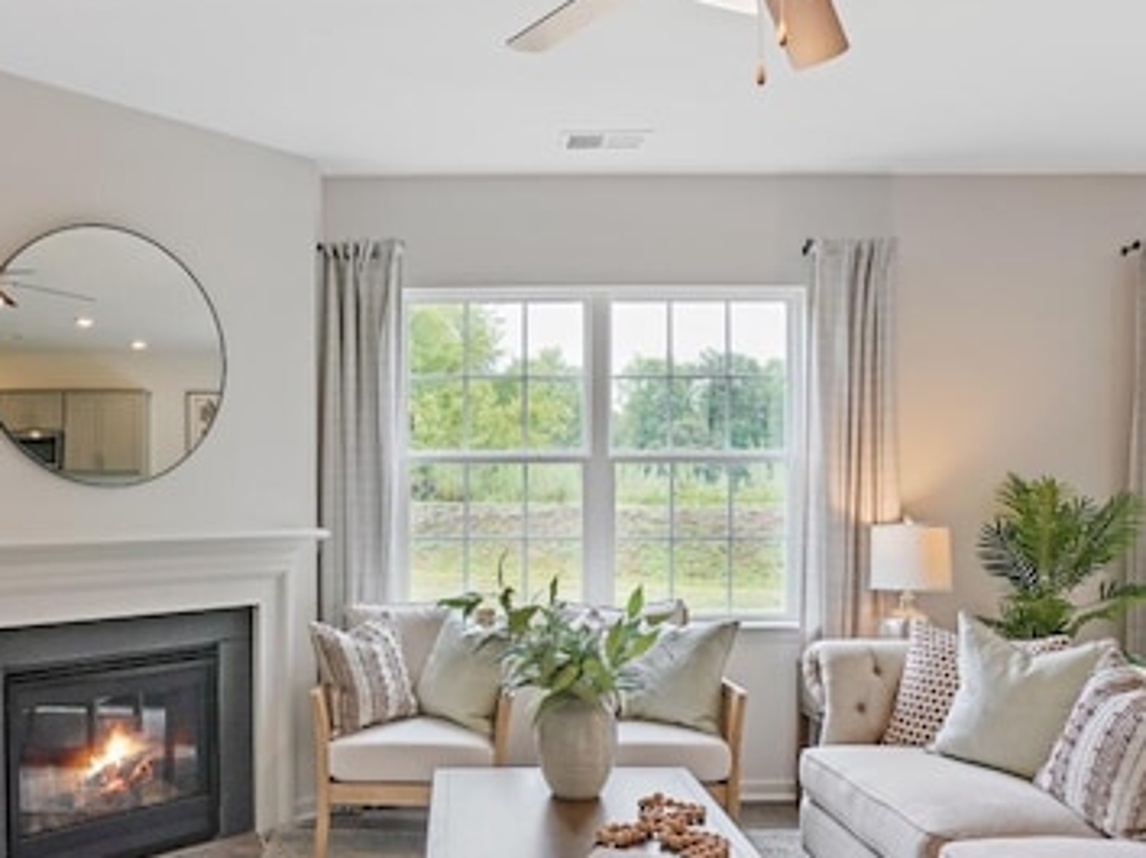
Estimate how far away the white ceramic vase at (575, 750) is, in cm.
268.6
